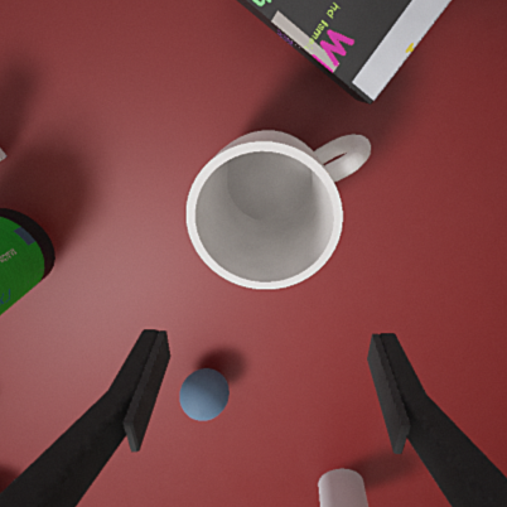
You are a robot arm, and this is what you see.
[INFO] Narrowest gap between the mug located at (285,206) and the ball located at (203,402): 13.5 cm
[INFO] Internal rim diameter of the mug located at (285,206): 7.1 cm
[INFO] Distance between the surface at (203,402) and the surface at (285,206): 17.4 cm
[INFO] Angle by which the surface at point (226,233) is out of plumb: 3°
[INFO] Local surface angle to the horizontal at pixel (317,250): 88°
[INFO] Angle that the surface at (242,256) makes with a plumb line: 1°
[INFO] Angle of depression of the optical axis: 65°
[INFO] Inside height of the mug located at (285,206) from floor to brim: 8.2 cm
